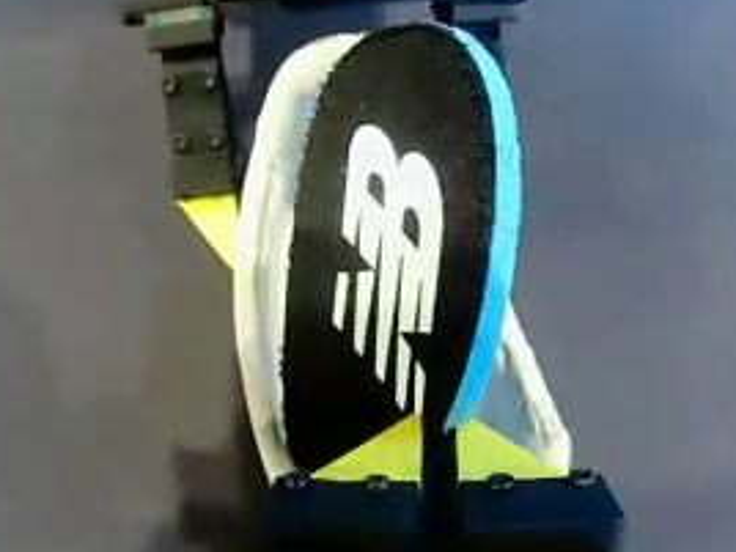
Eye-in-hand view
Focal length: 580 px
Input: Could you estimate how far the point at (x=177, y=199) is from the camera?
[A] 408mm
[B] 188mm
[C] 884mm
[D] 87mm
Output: B
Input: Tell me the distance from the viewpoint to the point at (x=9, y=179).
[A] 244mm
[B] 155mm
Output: A
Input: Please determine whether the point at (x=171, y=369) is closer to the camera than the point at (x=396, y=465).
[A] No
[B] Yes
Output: A
